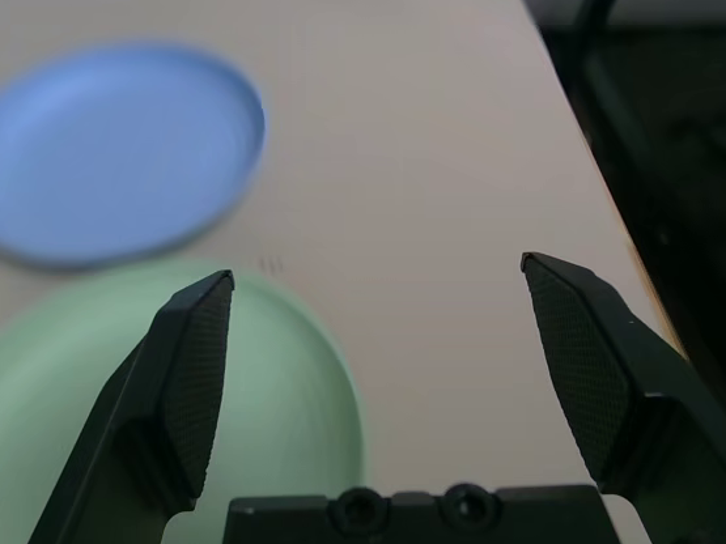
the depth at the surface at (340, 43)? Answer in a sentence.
Along the camera's viewing axis, the surface at (340, 43) is 42.1 cm out.
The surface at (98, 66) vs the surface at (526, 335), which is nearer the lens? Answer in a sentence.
Between the surface at (98, 66) and the surface at (526, 335), the lens is nearest to the surface at (526, 335).
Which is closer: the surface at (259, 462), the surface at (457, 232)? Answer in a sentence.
Comparing how far the surface at (259, 462) and the surface at (457, 232) are from the camera, the nearer is the surface at (259, 462).
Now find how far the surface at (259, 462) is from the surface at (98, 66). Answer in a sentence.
The distance separating the surface at (98, 66) and the surface at (259, 462) is roughly 30.3 cm.
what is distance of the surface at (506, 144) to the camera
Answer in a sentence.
From the lens, the surface at (506, 144) is about 37.0 cm away.
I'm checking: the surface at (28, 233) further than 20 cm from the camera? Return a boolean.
true
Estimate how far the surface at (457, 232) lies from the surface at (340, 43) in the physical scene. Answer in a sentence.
Going straight from the surface at (340, 43) to the surface at (457, 232) covers 20.7 cm.
